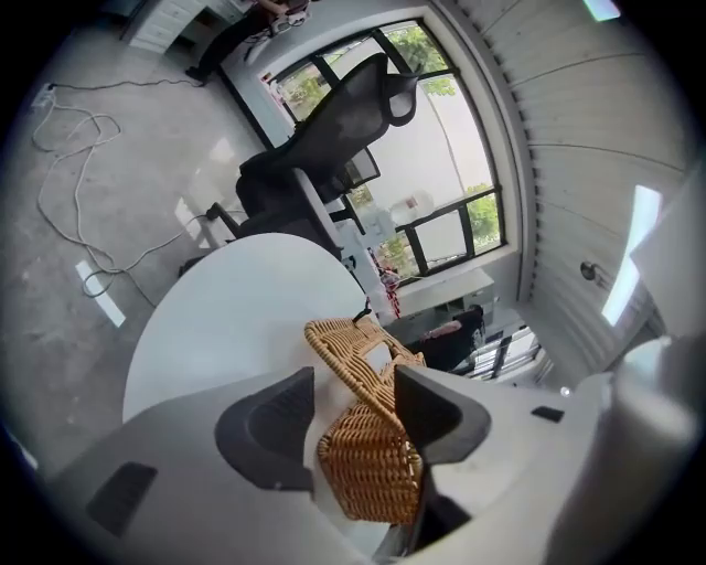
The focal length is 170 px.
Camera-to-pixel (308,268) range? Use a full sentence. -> The range from the camera to pixel (308,268) is 0.24 meters.
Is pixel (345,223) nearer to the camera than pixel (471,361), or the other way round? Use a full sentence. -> Out of pixel (471,361) and pixel (345,223), closest to the camera is pixel (345,223).
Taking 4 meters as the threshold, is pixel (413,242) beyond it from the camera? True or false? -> false
